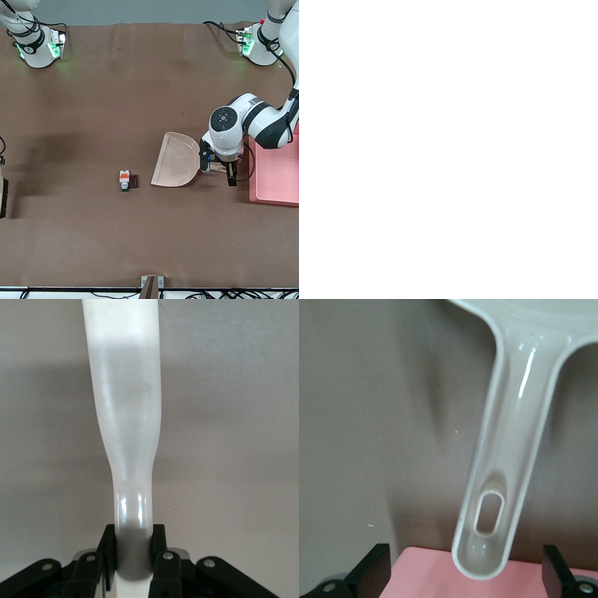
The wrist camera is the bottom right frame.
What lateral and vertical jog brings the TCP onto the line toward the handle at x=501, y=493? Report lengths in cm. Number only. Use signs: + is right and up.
(2.1, 4.7)

